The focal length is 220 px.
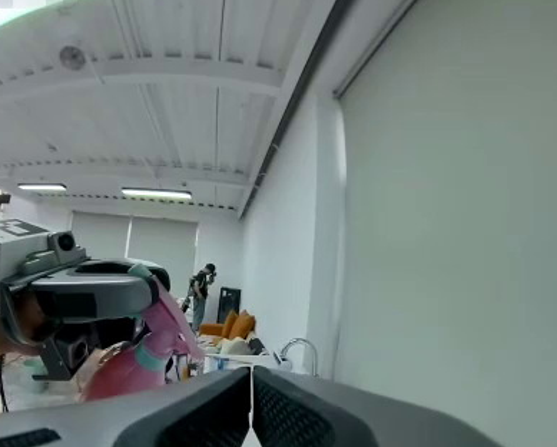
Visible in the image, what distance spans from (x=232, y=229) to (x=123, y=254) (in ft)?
7.792

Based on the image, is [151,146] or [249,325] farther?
[151,146]

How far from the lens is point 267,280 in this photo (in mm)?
2020

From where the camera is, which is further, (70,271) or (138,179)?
(138,179)

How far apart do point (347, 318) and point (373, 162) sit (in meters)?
0.786

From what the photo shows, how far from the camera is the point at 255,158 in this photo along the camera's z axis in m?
2.565

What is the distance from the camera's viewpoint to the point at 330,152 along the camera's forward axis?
130.1cm

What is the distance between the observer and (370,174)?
1053 millimetres

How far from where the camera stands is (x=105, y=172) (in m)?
2.673

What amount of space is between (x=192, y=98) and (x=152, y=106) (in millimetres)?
435

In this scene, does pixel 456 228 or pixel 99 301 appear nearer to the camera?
pixel 99 301

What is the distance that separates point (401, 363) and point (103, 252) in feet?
16.765

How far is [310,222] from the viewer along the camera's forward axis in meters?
1.235

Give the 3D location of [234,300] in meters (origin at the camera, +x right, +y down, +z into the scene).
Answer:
(-0.775, 1.344, 3.588)

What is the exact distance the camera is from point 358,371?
2.727ft

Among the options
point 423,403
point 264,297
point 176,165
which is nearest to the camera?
point 423,403

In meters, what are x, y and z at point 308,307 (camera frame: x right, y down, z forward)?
(0.161, 0.427, 1.060)

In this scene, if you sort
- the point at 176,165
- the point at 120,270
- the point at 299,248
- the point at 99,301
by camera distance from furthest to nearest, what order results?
the point at 176,165, the point at 299,248, the point at 120,270, the point at 99,301

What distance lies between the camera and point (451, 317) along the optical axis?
52.4cm

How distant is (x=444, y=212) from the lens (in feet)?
2.060

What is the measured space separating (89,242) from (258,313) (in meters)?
4.126

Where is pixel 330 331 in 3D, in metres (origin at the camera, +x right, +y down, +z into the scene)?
(0.285, 0.567, 1.055)

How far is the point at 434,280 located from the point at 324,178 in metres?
0.800
